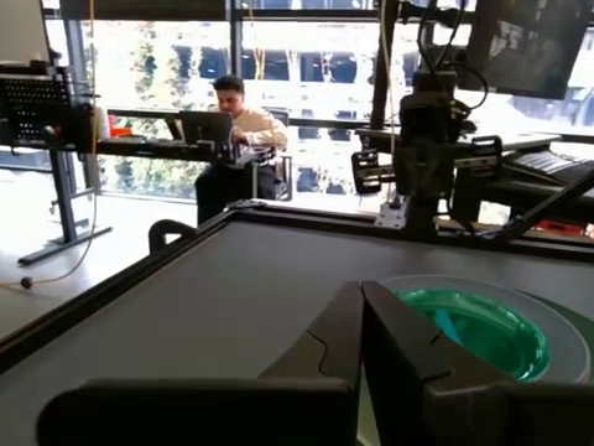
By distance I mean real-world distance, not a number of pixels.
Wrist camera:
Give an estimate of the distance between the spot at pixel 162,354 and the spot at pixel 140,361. 20 millimetres
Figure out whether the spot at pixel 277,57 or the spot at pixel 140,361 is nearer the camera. the spot at pixel 140,361
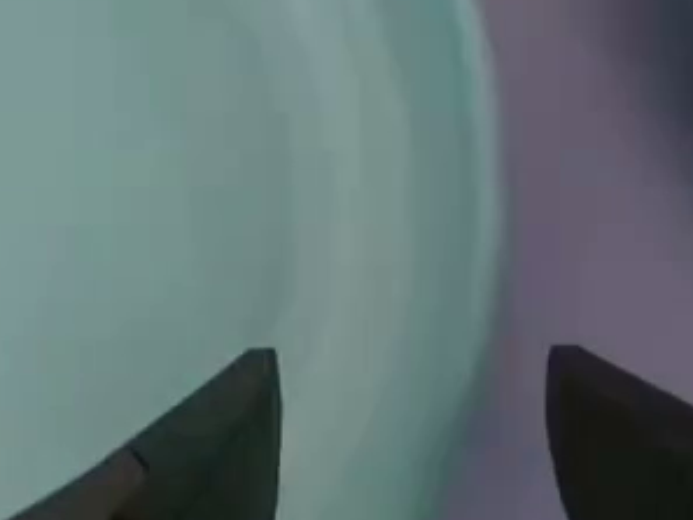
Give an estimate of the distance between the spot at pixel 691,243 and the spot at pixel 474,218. 41 millimetres
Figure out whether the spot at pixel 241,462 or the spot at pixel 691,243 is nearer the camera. the spot at pixel 241,462
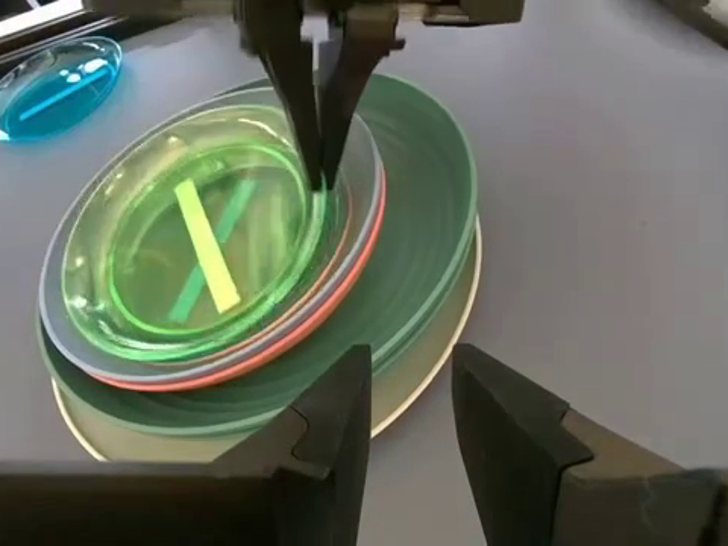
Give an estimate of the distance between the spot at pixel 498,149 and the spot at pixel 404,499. 219 millimetres
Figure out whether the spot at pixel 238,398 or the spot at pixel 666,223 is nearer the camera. the spot at pixel 238,398
